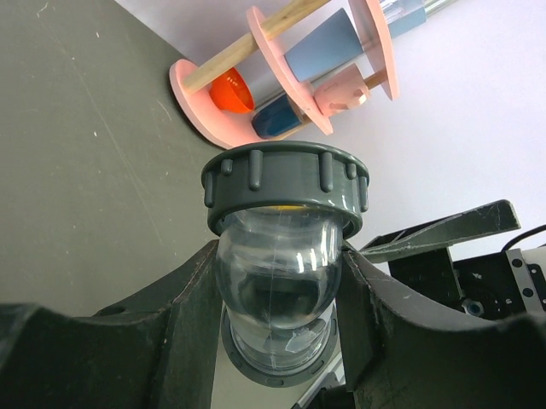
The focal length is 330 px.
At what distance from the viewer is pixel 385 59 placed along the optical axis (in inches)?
22.25

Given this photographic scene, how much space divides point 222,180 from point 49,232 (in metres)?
0.250

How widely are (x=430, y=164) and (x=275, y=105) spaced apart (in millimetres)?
406

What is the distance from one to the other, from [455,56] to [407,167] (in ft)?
0.976

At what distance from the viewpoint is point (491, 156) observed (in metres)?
0.760

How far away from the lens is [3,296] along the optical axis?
9.33 inches

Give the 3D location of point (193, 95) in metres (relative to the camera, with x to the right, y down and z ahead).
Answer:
(-0.151, -0.197, 0.597)

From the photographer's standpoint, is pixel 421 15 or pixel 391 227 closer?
pixel 421 15

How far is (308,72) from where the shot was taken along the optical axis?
0.638 metres

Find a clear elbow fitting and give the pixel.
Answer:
[277, 285]

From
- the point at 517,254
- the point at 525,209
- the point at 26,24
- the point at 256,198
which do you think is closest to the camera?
the point at 256,198

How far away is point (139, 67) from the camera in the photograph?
0.535 meters

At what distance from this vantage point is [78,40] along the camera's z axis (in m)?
0.430

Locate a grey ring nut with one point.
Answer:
[286,186]

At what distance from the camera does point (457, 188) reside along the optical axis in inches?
30.82

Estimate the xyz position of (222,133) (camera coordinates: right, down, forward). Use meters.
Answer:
(-0.107, -0.139, 0.645)

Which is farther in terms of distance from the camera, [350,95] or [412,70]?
[412,70]

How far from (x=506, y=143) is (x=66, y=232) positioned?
33.86 inches

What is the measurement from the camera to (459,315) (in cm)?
7.1
